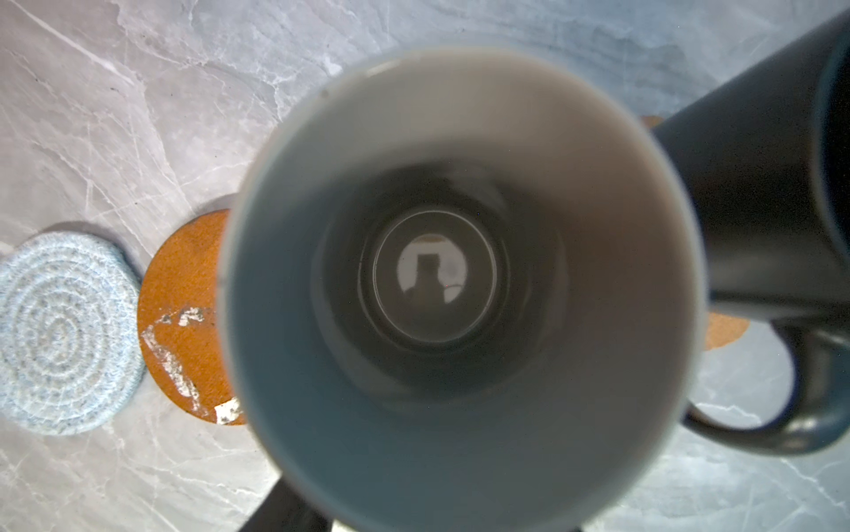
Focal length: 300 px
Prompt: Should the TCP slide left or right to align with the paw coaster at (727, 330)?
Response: Looks like right.

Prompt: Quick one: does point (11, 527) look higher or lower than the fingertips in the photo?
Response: Point (11, 527) is lower in the photo.

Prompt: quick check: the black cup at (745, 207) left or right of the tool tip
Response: Right, no doubt.

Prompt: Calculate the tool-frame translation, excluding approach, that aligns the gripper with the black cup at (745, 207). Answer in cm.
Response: Move 8.6 cm to the right and 6.4 cm up.

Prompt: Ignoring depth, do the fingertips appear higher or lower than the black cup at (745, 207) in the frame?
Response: The fingertips are lower in the frame.

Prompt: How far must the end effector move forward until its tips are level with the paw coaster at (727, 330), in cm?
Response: Around 6.2 cm to go.

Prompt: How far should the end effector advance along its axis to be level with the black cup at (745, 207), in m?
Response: 0.012 m more.

